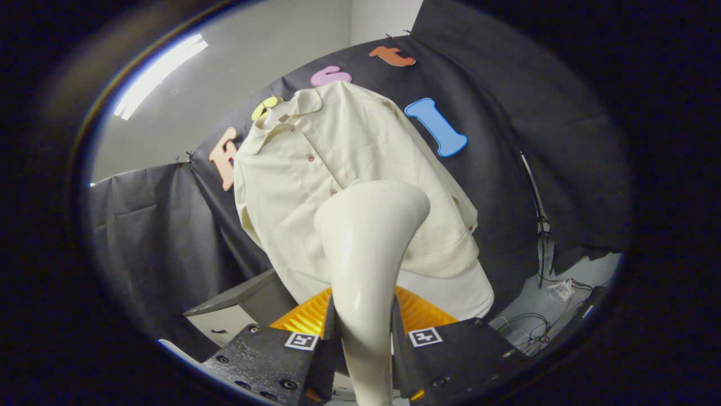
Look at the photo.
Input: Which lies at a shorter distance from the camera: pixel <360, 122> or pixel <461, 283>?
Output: Pixel <461, 283>
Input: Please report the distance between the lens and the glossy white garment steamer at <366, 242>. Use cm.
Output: About 11.7 cm
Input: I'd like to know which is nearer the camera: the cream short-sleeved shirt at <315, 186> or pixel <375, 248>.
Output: Pixel <375, 248>
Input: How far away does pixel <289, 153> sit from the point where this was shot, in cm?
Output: About 34.4 cm
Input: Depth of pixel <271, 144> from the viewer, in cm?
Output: About 35.3 cm
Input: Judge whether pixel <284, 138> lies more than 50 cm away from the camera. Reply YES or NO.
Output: NO
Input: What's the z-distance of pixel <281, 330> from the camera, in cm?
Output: About 6.3 cm
